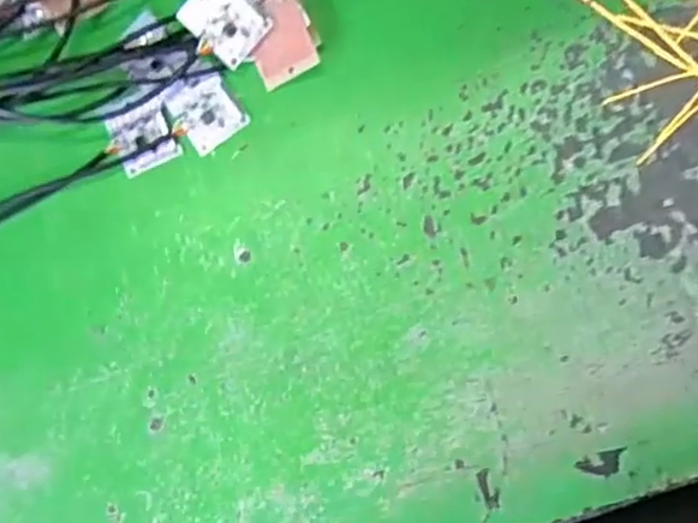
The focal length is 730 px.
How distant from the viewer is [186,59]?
0.309m

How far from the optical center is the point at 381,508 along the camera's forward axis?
288 mm

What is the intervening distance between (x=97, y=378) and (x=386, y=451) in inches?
4.82

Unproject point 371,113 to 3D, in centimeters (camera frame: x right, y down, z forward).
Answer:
(0.9, -6.1, 30.2)

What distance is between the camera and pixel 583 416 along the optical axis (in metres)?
0.285

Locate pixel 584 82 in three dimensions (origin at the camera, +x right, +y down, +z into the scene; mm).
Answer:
(95, -72, 298)

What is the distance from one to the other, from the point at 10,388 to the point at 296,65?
0.178 m

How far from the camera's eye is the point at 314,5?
0.309 metres

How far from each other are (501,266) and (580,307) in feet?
0.115

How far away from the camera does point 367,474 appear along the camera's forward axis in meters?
0.289

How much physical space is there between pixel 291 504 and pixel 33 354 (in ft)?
0.407

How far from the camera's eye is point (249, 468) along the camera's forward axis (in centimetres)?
29.3

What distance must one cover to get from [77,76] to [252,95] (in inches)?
2.92

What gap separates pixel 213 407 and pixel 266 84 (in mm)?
135

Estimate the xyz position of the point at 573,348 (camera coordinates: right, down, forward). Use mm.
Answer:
(89, 35, 288)

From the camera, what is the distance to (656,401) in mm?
284

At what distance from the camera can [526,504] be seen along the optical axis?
284 mm

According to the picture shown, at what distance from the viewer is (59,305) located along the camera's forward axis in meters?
0.301
